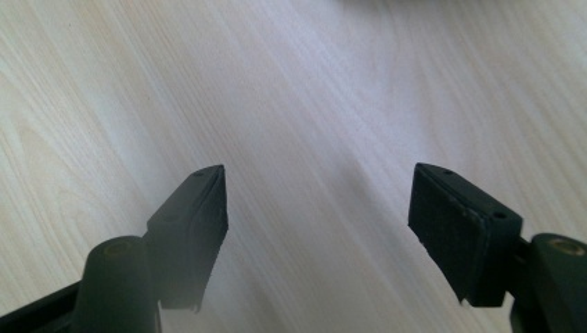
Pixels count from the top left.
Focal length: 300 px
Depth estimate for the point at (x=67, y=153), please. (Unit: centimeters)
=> 15.4 cm.
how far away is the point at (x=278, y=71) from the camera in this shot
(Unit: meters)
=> 0.149 m.
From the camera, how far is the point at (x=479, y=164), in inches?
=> 5.9 in.
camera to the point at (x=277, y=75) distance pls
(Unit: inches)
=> 5.9 in.
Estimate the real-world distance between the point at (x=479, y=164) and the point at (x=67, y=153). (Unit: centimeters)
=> 21.0 cm.
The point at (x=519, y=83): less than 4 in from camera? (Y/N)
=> N.
